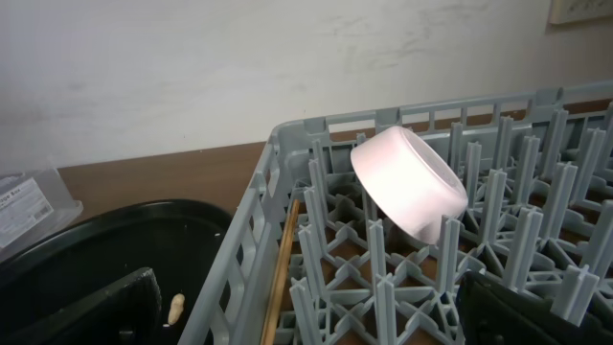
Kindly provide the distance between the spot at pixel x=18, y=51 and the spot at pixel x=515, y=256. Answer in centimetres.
85.8

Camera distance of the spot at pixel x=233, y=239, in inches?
9.1

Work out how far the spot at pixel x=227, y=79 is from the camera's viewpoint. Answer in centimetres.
59.2

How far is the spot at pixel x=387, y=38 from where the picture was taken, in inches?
21.1

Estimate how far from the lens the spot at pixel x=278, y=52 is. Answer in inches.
22.1

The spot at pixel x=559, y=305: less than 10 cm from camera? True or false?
False.

